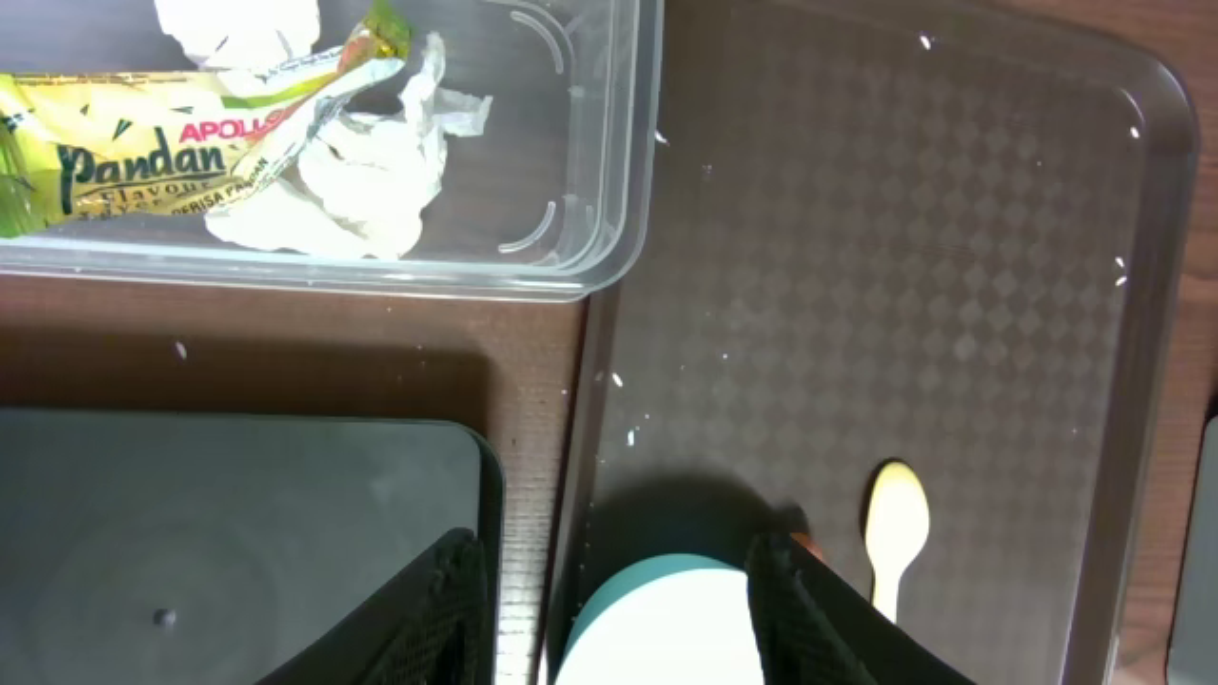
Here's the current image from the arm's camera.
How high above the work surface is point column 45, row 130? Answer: 7.2 centimeters
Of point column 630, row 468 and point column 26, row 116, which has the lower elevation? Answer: point column 630, row 468
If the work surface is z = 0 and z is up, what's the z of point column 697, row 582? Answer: 4.5 centimeters
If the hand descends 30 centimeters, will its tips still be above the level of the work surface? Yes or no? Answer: no
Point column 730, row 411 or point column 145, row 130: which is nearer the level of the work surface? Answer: point column 730, row 411
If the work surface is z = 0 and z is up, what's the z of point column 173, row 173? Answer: 6.6 centimeters
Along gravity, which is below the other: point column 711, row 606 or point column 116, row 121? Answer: point column 711, row 606
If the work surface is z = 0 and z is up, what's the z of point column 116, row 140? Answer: 6.4 centimeters
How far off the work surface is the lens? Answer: 27.7 centimeters
